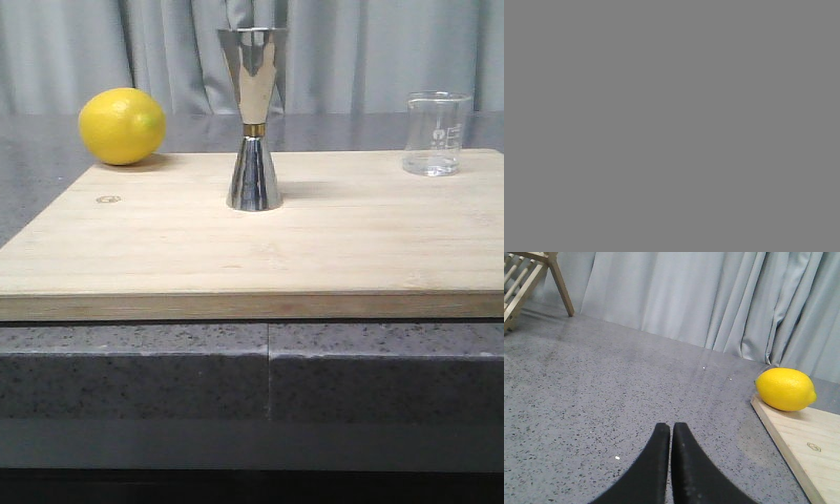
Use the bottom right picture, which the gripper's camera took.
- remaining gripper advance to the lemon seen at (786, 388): 0.25 metres
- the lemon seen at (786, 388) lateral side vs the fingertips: Right
